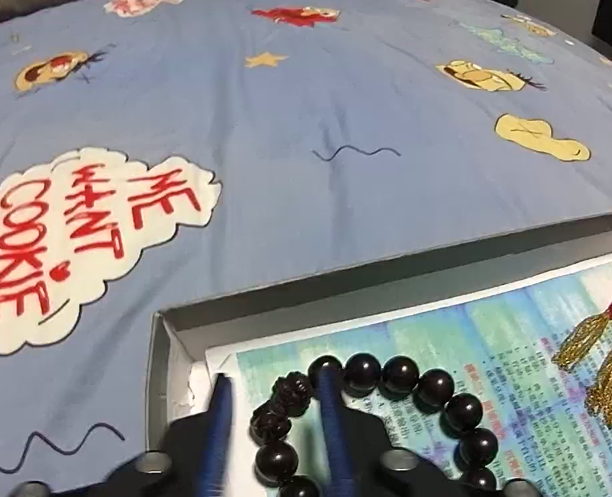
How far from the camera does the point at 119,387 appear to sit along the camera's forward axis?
0.461ft

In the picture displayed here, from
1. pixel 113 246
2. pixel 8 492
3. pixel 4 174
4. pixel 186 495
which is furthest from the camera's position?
pixel 4 174

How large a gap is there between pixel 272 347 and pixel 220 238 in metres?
0.07

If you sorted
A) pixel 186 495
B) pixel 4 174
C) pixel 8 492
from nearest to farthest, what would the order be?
pixel 186 495
pixel 8 492
pixel 4 174

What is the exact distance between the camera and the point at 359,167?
0.25 meters

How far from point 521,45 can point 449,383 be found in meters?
0.66

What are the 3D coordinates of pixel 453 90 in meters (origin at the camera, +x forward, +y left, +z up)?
(0.365, -0.146, 0.157)

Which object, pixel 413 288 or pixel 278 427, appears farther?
pixel 413 288

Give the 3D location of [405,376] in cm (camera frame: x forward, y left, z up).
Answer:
(14.6, -3.8, -4.7)

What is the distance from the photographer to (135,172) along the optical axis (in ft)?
0.78

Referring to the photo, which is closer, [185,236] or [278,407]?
[278,407]

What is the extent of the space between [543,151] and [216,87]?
0.28 m

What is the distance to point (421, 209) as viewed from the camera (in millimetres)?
228

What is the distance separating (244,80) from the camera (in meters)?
0.34

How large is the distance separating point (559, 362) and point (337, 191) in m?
0.15

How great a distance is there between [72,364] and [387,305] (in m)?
0.13

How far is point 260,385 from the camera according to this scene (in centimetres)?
14.7

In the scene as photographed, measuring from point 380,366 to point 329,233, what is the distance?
0.08m

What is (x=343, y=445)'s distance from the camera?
8.0 cm

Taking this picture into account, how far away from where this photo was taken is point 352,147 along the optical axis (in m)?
0.27

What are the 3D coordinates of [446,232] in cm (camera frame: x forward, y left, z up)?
(21.6, -7.8, 1.0)

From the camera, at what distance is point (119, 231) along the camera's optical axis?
0.20 metres
